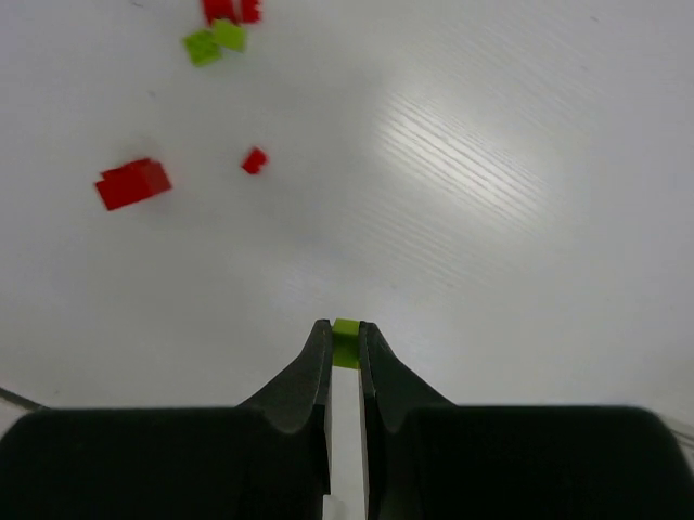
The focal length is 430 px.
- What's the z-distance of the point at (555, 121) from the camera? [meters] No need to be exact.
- 0.27 meters, roughly.
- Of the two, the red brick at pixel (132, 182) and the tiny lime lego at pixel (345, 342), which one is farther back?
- I'd go with the red brick.
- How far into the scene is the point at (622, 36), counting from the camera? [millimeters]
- 254 millimeters or so.
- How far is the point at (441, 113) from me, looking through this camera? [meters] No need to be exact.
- About 0.27 meters from the camera.
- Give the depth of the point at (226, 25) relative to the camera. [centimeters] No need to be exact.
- Estimated at 24 centimeters.
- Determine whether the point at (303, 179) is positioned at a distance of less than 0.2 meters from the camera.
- no
